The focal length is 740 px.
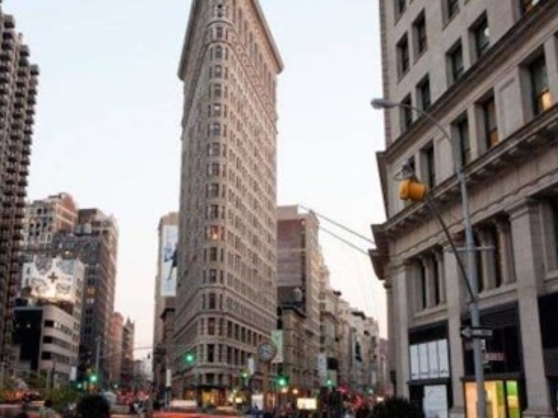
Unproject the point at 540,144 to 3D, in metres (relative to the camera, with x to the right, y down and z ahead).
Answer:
(8.61, -2.13, 24.78)

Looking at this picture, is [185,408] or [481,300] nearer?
[481,300]

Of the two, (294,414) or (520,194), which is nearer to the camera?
(520,194)

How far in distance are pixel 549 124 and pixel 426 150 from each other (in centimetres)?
1206

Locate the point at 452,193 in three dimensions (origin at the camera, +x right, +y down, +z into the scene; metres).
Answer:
(7.15, -0.66, 30.93)

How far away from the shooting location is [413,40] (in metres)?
37.8

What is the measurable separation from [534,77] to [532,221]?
17.0ft

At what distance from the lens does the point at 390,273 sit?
40.1 metres

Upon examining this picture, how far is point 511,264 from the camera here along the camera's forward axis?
90.2ft

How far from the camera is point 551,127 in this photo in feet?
77.6

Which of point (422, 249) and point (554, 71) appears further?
point (422, 249)

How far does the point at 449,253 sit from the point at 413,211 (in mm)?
4286

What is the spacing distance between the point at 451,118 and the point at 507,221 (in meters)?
6.07

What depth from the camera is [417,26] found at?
3782 centimetres

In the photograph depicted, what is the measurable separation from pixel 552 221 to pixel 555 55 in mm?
5527

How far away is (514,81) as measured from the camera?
26874 mm

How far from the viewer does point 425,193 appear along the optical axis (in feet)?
61.0

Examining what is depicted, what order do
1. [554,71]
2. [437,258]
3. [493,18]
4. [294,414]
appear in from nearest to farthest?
1. [554,71]
2. [493,18]
3. [437,258]
4. [294,414]

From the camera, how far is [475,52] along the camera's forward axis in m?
30.9

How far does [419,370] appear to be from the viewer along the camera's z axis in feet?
116

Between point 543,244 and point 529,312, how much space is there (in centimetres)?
233

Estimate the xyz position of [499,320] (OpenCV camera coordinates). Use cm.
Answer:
(796, 402, 2727)

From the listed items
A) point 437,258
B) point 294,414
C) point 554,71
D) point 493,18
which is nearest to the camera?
point 554,71
